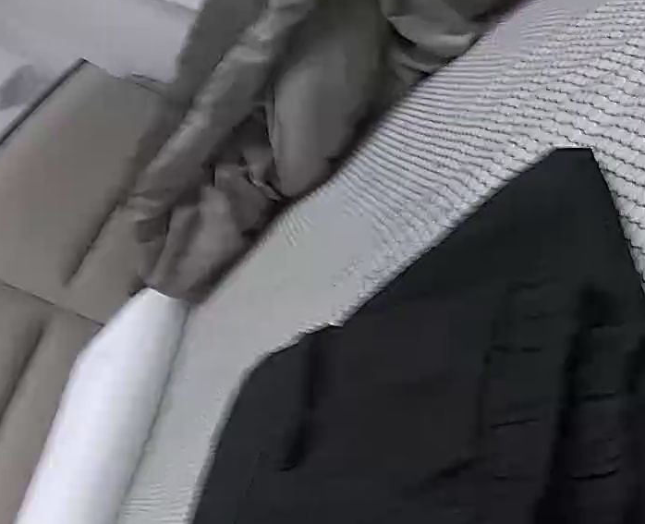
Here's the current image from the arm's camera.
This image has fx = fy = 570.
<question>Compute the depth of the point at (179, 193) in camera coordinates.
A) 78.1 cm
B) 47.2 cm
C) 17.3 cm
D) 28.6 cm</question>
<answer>A) 78.1 cm</answer>
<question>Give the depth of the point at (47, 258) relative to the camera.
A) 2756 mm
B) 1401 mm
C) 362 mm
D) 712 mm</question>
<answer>B) 1401 mm</answer>
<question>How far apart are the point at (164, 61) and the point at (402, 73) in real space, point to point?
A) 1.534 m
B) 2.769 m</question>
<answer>A) 1.534 m</answer>
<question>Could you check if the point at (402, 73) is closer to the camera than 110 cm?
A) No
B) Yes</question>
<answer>B) Yes</answer>
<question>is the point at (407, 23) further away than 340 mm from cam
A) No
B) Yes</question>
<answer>B) Yes</answer>
